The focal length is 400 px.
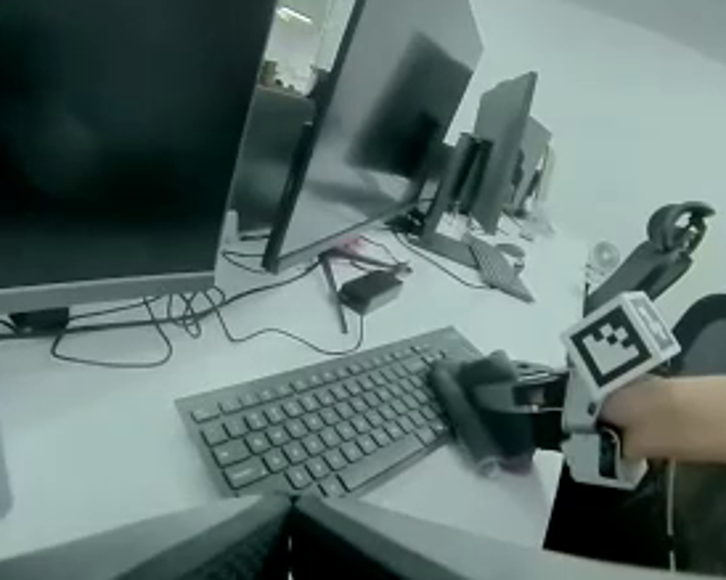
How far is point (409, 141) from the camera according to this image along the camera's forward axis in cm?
59.6

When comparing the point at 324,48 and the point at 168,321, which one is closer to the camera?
the point at 168,321

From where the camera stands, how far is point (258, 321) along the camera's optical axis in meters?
0.465

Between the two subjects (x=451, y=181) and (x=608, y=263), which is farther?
(x=608, y=263)

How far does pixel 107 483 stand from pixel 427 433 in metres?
0.285

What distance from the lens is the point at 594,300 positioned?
1169mm

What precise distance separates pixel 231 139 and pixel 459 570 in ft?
0.809

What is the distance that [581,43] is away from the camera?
3.193 metres

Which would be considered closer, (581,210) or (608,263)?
(608,263)

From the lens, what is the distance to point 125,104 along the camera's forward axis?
17.6cm

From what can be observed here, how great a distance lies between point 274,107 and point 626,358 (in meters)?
0.569

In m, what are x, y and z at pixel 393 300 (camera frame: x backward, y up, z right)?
(-0.665, -0.017, 0.051)

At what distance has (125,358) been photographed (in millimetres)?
327

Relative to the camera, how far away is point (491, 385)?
40.9 cm

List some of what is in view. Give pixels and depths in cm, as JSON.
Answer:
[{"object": "keyboard", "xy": [332, 411], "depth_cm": 34.6}]

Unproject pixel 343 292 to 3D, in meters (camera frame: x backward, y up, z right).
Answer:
(-0.578, -0.004, -0.028)

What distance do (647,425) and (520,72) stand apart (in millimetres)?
4017

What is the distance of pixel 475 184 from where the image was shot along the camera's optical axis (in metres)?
0.981
